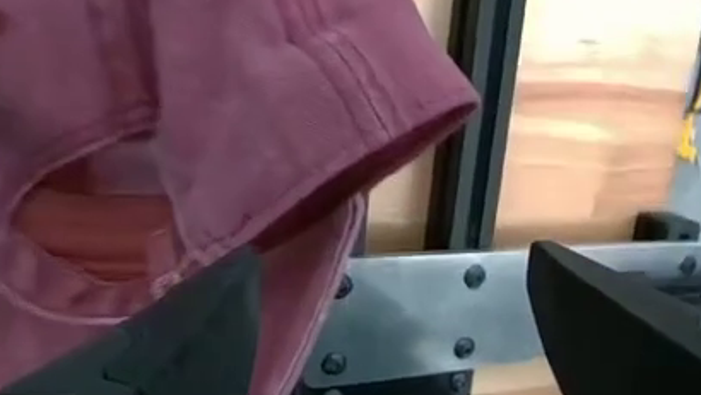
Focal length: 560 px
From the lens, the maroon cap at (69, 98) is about 16.8 centimetres away.
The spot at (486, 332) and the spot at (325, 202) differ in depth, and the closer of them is the spot at (325, 202).
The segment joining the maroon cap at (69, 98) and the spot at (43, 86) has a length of 0.8 centimetres.
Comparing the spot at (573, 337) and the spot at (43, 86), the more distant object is the spot at (43, 86).
